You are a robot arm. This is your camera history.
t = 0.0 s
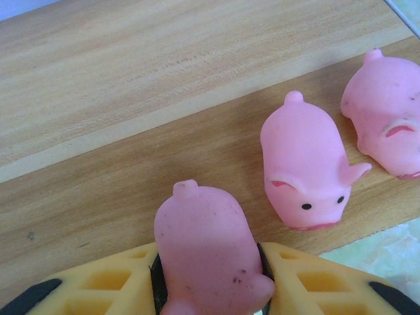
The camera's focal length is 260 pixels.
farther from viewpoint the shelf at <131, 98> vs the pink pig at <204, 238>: shelf
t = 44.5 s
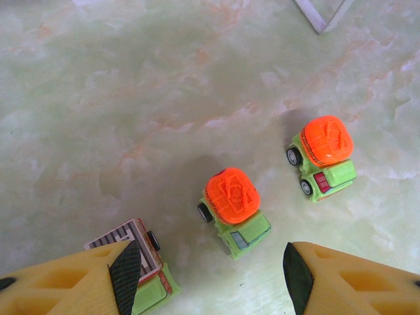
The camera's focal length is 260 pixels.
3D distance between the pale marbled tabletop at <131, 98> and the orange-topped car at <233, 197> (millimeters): 106
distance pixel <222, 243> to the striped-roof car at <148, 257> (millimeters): 55
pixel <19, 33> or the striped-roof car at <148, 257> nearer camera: striped-roof car at <148, 257>
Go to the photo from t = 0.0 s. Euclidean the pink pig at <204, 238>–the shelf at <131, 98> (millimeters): 90
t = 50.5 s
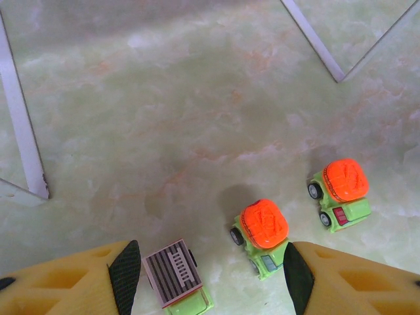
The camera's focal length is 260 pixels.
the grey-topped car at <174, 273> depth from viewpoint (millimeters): 146
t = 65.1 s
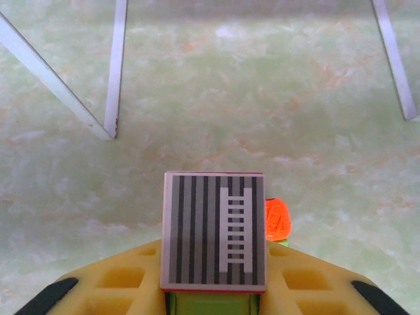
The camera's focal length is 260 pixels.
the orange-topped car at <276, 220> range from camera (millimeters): 179
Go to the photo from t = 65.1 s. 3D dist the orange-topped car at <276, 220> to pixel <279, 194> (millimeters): 44
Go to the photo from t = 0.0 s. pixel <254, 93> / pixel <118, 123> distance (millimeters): 69
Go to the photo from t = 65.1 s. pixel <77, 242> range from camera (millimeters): 209
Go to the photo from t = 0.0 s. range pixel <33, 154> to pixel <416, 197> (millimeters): 173
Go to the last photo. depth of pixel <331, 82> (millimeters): 253
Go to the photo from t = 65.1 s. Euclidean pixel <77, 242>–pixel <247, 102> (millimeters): 193
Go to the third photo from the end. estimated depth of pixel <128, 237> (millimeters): 126
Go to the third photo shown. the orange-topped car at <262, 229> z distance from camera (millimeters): 160
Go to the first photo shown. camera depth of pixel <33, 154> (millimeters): 128
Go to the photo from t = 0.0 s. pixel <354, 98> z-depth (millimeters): 101
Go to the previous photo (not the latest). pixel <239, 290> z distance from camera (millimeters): 179
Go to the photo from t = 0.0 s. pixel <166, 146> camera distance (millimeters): 121
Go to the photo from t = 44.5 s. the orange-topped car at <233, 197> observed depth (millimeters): 138
